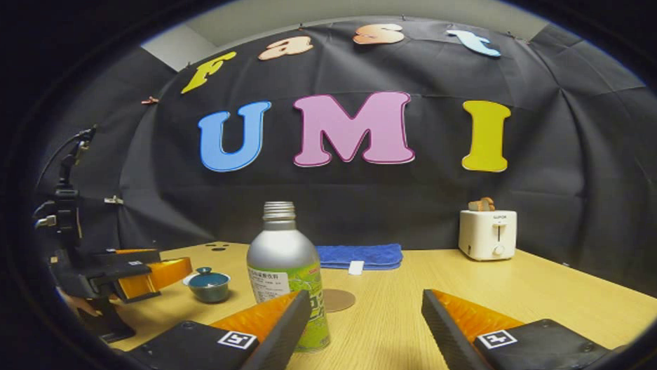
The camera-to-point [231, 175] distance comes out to 30.1 inches.
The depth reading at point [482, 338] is 2.1 inches.
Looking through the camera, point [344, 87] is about 26.7 inches away.
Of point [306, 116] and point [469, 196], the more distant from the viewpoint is point [306, 116].
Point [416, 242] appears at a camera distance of 25.3 inches.
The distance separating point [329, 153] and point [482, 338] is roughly 26.3 inches.
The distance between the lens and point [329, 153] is 27.2 inches.
